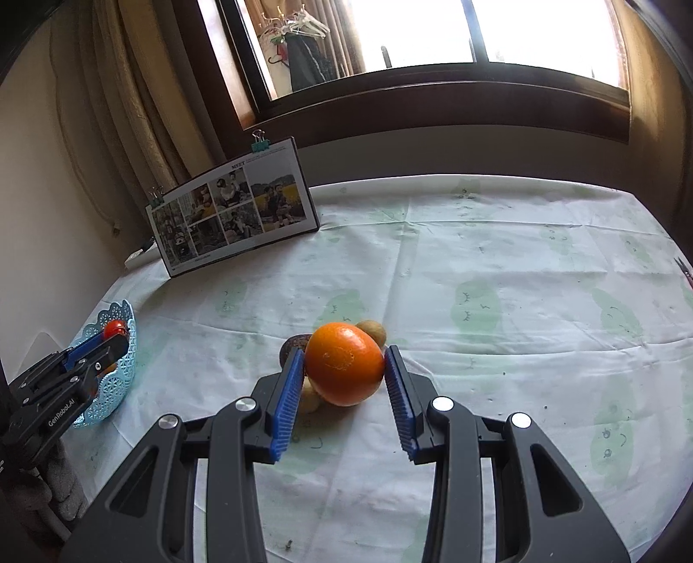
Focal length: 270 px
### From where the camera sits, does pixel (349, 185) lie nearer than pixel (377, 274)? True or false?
False

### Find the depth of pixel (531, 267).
It's roughly 22.2 cm from the lens.

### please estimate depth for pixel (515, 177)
Roughly 32.7 cm from the viewpoint.

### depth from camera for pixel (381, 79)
It's about 58.9 cm away.

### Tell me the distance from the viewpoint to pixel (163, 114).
About 56.0 cm.

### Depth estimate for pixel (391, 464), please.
Roughly 13.8 cm from the viewpoint.

